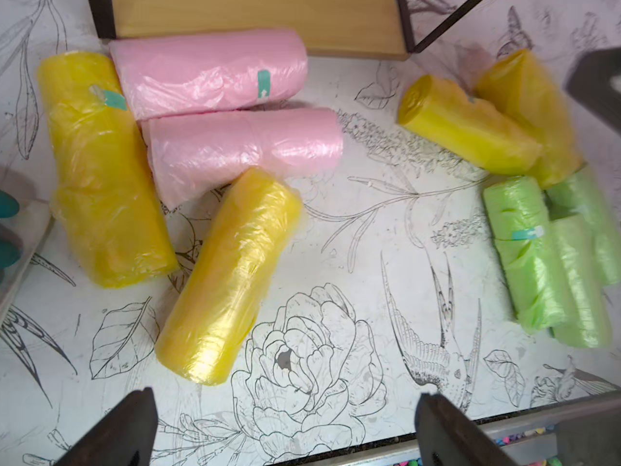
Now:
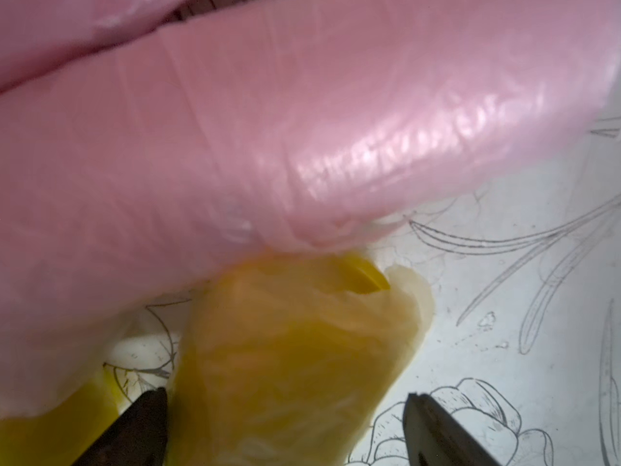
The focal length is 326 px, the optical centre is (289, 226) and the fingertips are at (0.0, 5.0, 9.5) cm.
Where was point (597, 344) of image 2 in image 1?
[380, 273]
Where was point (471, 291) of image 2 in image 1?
[325, 237]
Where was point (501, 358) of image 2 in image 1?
[341, 274]
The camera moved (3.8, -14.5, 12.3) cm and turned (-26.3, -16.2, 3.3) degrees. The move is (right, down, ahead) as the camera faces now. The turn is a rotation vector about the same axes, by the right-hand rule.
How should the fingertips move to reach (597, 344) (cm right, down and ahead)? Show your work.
In image 1: (380, 273)
Lens distortion: small
Corrected for the turn = (380, 273) rotated by (26.3, 16.2, -3.3) degrees = (499, 105)
Disparity in y = 105 - 344 = -239 px
Pixels from centre = 105 - 226 = -121 px
Depth = (focal length * move down - pixels from centre * move ahead) / disparity = (326 * (-14.5) - (-121) * 12.3) / (-239) = (-4727 - (-1488.3)) / (-239) = -3238.7 / (-239) = 13.6 cm
Right of the camera: about 12.9 cm
Down from the camera: about 4.6 cm
Offset = (right, down, depth) - fingertips = (12.9, 4.6, 13.6) - (0.0, 5.0, 9.5) = (12.9, -0.4, 4.1) cm
Is that point where the fingertips would close? no
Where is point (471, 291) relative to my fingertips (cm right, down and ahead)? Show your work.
In image 1: (325, 237)
Lens distortion: small
Corrected for the turn = (325, 237) rotated by (26.3, 16.2, -3.3) degrees = (431, 66)
Disparity in y = 66 - 291 = -225 px
Pixels from centre = 66 - 226 = -160 px
Depth = (focal length * move down - pixels from centre * move ahead) / disparity = (326 * (-14.5) - (-160) * 12.3) / (-225) = (-4727 - (-1968)) / (-225) = -2759 / (-225) = 12.3 cm
Right of the camera: about 6.9 cm
Down from the camera: about 2.3 cm
Offset = (right, down, depth) - fingertips = (6.9, 2.3, 12.3) - (0.0, 5.0, 9.5) = (6.9, -2.7, 2.8) cm
Is that point where the fingertips would close? no
